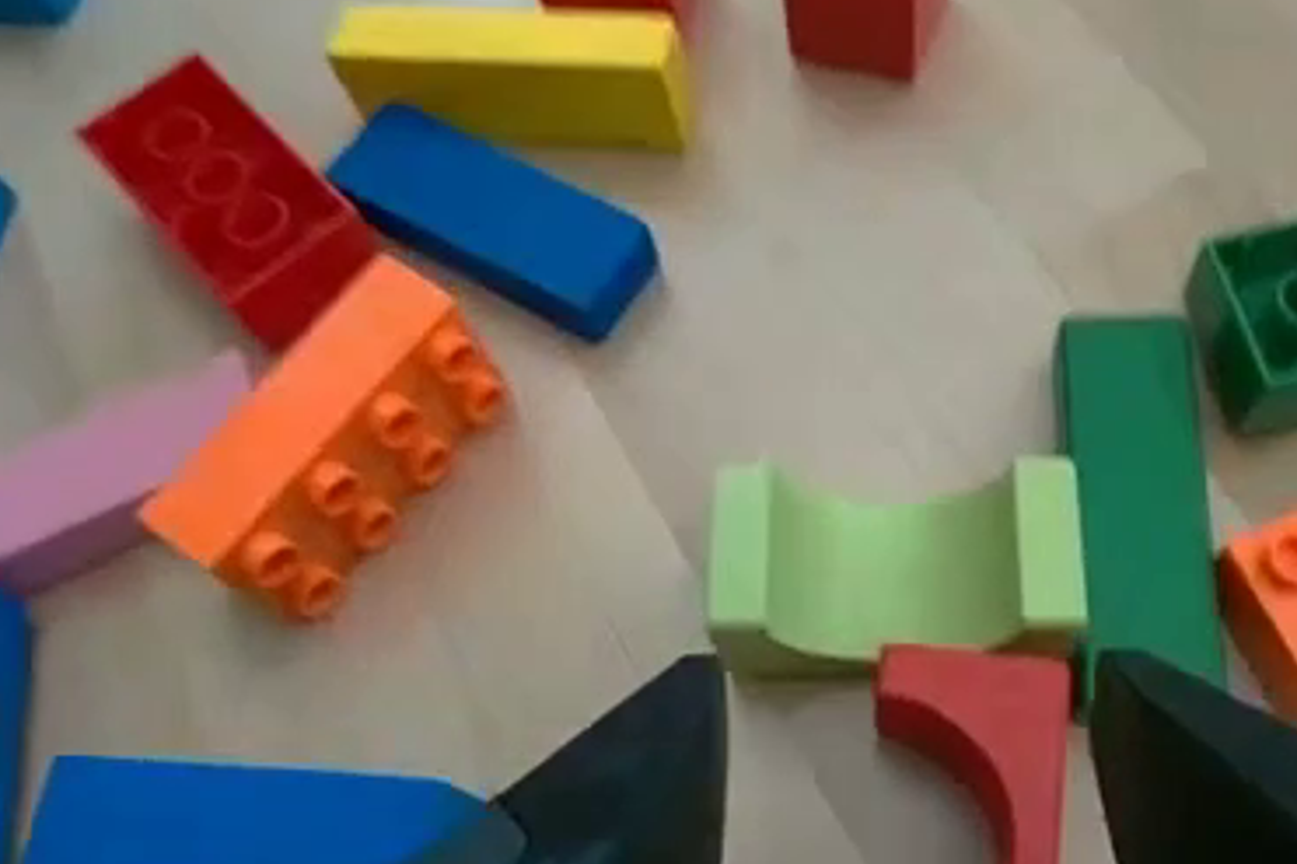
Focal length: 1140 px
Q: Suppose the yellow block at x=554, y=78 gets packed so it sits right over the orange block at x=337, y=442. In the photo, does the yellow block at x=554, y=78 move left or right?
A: left
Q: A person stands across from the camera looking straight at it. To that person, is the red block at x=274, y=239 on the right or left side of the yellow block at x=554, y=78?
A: right
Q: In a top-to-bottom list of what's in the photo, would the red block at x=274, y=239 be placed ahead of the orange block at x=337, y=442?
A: yes
